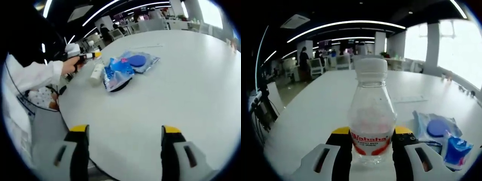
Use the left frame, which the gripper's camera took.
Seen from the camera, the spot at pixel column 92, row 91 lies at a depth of 32.8 cm.
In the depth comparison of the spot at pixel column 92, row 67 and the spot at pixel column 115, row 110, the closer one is the spot at pixel column 115, row 110.
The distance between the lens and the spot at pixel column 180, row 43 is 31.4 cm.
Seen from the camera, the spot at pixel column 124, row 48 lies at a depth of 53.8 cm.
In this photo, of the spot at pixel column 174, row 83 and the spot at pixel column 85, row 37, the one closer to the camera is the spot at pixel column 174, row 83.
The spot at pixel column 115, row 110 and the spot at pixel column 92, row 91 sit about 16.9 cm from each other.
